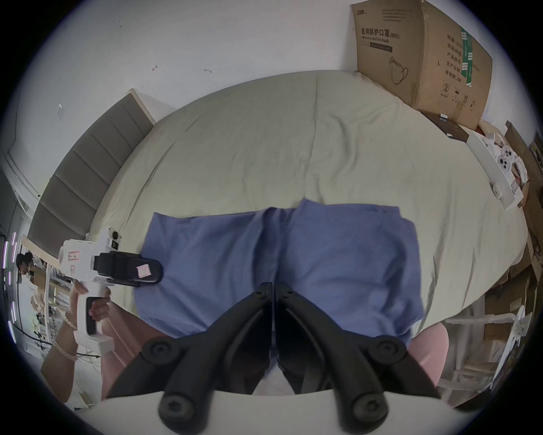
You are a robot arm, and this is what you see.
Work out which of the spot at (x=256, y=267) and the spot at (x=154, y=126) is closer to the camera.
[A] the spot at (x=154, y=126)
[B] the spot at (x=256, y=267)
B
Is the spot at (x=148, y=148) further away from the camera than the spot at (x=340, y=161)?
[A] Yes
[B] No
A
Answer this for the image: the spot at (x=256, y=219) closer to the camera than the spot at (x=213, y=82)?
[A] No
[B] Yes
B
Find the real distance, not the image one, between the spot at (x=154, y=126) and the spot at (x=213, y=82).
[A] 35.8 in
[B] 20.9 in
[C] 104.3 in
[D] 61.1 in
B
